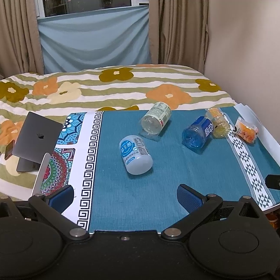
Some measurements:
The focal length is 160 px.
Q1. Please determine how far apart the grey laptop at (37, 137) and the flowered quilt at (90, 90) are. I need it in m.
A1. ~0.515 metres.

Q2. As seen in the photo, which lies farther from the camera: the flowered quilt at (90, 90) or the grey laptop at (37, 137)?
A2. The flowered quilt.

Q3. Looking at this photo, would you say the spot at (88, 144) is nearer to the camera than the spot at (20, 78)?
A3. Yes.

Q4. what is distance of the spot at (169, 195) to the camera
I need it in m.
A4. ~0.330 metres.

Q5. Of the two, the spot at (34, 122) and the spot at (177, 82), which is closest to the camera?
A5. The spot at (34, 122).

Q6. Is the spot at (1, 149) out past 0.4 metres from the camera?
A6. Yes.

